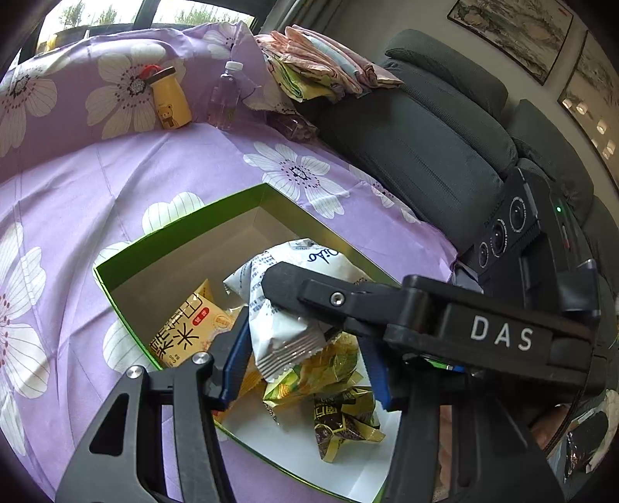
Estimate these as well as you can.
> Where in the image can you see the purple flowered cloth?
(116,186)
> Given the yellow packet at (186,333) and the spot at (341,298), return the one farther from the camera.
the yellow packet at (186,333)
> Where along the depth axis is the spot at (279,299), counting from the camera in centimetres? A rough figure will do. Write numbers in words.
ten centimetres
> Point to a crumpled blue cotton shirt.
not visible
> Locate a green box with one point.
(116,279)
> What depth would a depth sensor at the camera report for the spot at (381,71) in centimetres? A rough figure will do. Write numbers in words.
sixty-four centimetres
